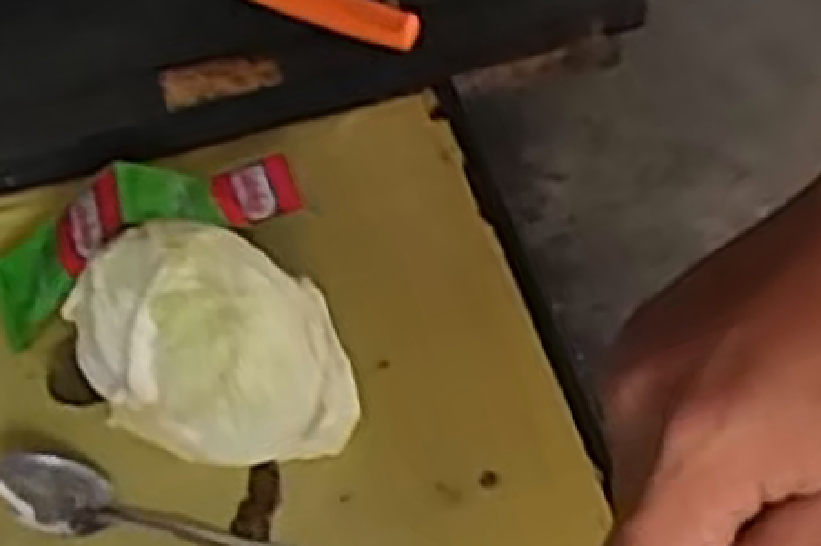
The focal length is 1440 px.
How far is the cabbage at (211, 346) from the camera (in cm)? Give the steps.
Opposite edges: (75, 359), (350, 359)
Physical span ~ 13.1 cm
Span in the image = 350 - 75 = 275 px
Depth = focal length * physical span / span in the image = 1440 * 13.1 / 275 = 68.6 cm
